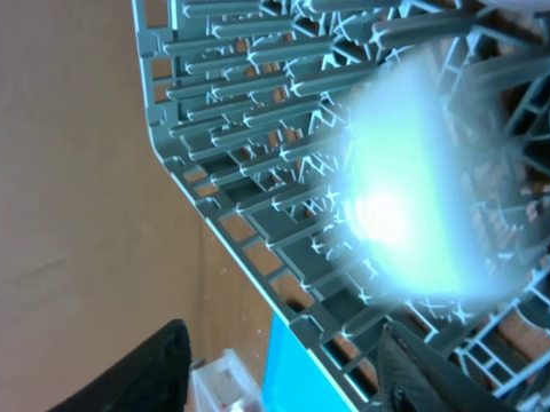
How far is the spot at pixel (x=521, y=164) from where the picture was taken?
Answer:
22.0 centimetres, roughly.
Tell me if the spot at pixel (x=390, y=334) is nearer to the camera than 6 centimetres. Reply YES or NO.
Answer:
NO
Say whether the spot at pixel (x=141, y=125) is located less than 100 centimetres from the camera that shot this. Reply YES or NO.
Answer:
YES
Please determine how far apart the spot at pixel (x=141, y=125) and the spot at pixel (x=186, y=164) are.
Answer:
roughly 12.2 centimetres
